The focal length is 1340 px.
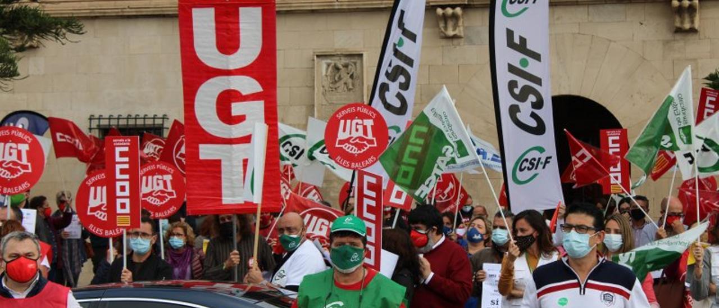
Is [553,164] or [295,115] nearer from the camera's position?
[553,164]

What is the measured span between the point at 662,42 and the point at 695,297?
39.7 ft

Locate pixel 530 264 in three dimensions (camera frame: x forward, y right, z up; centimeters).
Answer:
(885, 113, -73)

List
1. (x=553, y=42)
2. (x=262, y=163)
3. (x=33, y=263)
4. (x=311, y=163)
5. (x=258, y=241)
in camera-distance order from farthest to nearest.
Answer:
(x=553, y=42) > (x=311, y=163) > (x=258, y=241) > (x=262, y=163) > (x=33, y=263)

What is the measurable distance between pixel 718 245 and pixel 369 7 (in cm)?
1289

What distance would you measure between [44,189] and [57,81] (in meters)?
1.87

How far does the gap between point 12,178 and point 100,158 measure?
15.8 ft

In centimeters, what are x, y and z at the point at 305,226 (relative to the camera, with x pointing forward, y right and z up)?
(1204, -48, -65)

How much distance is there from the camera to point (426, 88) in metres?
22.1

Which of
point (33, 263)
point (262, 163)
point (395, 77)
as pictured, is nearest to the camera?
point (33, 263)

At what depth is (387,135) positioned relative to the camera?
39.7 ft

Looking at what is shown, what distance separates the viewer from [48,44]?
75.7 feet

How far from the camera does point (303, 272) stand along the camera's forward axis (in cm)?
966

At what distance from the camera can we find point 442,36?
2206 centimetres

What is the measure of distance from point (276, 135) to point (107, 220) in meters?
2.71

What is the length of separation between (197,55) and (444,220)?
6.14m

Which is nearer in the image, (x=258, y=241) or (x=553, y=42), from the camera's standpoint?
(x=258, y=241)

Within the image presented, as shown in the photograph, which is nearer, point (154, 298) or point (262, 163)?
point (154, 298)

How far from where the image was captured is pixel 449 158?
11969 mm

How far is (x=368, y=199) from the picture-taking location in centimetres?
972

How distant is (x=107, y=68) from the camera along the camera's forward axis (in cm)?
2298

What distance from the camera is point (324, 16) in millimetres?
22406

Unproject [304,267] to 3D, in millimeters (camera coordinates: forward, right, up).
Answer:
(9680, -397, -820)
